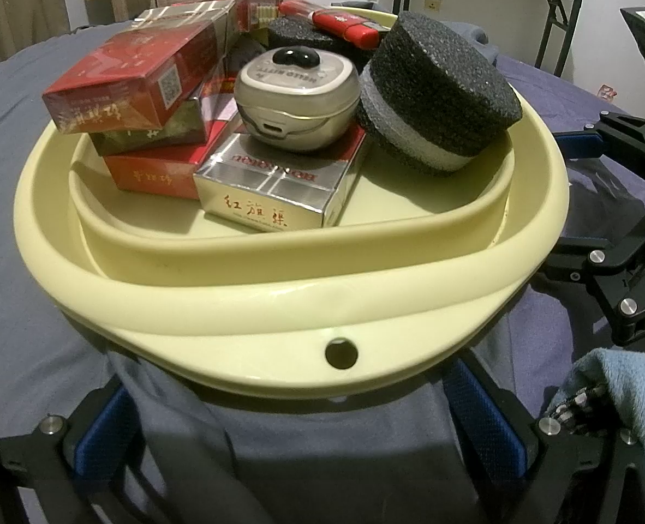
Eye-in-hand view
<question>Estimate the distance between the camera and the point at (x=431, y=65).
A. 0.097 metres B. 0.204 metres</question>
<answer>A</answer>
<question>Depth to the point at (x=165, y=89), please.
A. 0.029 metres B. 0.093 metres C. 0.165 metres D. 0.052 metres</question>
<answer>B</answer>
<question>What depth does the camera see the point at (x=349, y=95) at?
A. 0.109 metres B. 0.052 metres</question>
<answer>A</answer>
